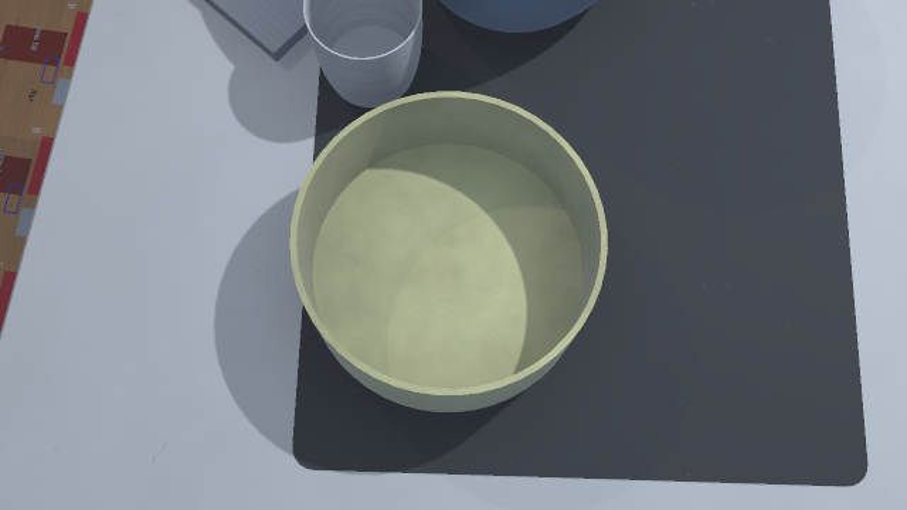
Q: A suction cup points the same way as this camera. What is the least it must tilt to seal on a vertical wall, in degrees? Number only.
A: 74
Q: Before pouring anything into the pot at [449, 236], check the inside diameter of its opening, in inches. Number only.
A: 6
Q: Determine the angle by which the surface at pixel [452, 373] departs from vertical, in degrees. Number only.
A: 90
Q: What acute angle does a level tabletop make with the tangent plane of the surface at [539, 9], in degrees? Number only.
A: 80
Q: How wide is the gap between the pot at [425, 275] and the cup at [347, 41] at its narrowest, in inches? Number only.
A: 1
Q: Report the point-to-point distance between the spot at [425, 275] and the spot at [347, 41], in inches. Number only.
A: 6
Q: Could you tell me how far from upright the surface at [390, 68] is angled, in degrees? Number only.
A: 1
